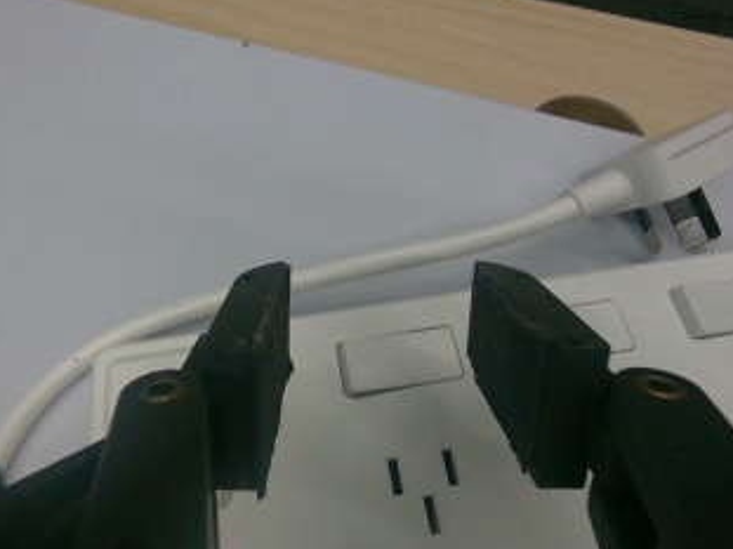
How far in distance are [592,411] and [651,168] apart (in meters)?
0.099

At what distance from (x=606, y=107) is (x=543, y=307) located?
0.184 m

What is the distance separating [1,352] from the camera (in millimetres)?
151

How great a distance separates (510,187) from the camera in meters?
0.183

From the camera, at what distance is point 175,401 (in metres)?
0.064

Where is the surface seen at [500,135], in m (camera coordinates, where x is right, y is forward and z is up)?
(0.050, 0.193, 0.052)

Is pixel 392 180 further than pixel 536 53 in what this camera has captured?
No

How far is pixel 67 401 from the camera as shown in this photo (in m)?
0.144

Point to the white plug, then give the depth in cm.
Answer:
[670,168], 14.4 cm

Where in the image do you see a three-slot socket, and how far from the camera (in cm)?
[420, 484], 11.6 cm

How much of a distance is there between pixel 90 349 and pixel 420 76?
17.9 cm

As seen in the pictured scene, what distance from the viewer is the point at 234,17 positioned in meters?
0.251

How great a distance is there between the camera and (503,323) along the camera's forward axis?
0.283 feet

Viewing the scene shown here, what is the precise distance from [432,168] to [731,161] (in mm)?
87

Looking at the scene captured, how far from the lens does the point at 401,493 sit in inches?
4.51

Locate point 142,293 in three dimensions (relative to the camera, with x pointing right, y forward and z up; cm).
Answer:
(-7.2, 16.1, -0.6)

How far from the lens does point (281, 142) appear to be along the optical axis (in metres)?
0.190

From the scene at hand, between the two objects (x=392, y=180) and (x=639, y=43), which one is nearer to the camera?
(x=392, y=180)

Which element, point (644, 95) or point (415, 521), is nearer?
point (415, 521)
